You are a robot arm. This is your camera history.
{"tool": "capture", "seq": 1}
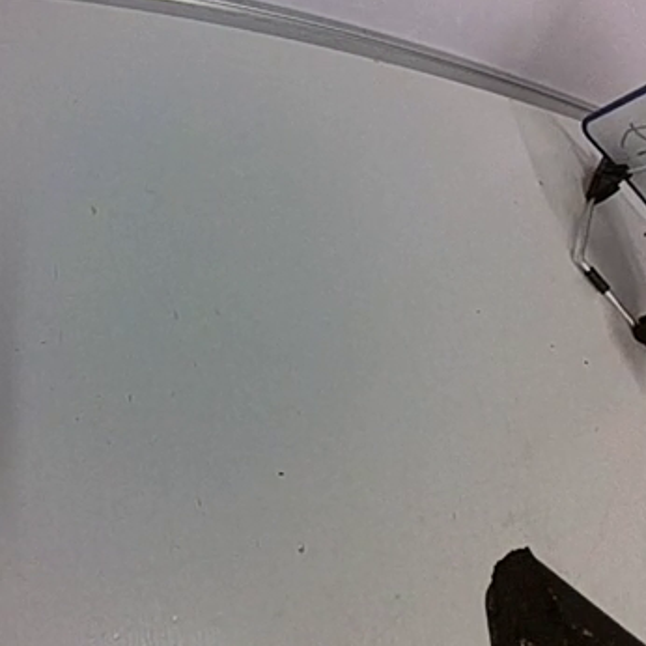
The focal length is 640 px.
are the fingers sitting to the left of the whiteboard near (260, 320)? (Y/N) Y
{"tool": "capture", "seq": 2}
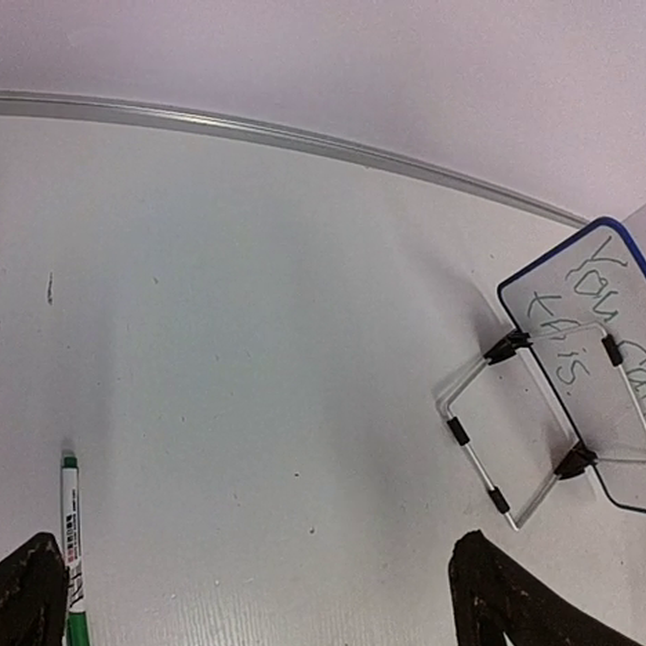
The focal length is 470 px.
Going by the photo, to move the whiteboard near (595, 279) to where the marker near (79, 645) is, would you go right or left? left
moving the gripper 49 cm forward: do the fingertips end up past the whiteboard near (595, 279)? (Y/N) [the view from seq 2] Y
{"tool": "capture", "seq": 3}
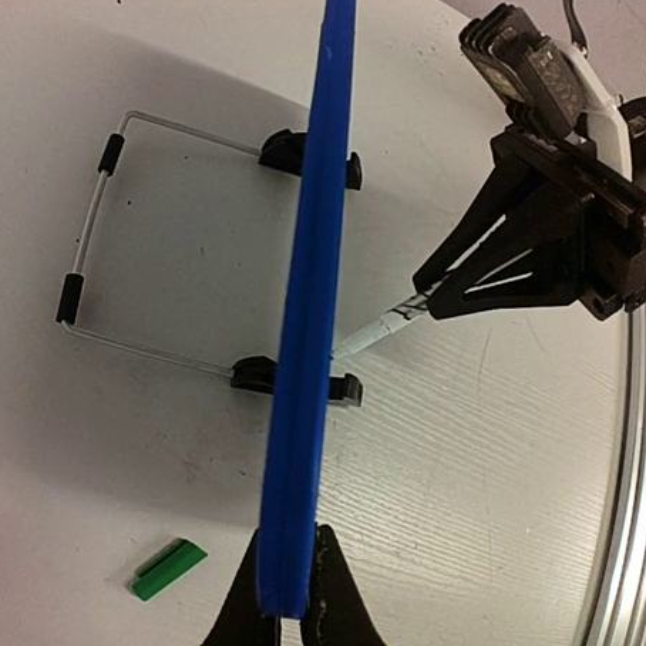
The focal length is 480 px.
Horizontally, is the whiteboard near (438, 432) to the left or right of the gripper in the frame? right
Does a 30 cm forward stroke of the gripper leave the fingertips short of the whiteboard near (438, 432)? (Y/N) N
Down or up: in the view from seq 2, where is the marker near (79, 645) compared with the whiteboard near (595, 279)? down
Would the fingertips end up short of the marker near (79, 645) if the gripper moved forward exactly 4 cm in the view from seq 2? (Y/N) Y
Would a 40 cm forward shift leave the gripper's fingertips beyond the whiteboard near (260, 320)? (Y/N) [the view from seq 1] Y
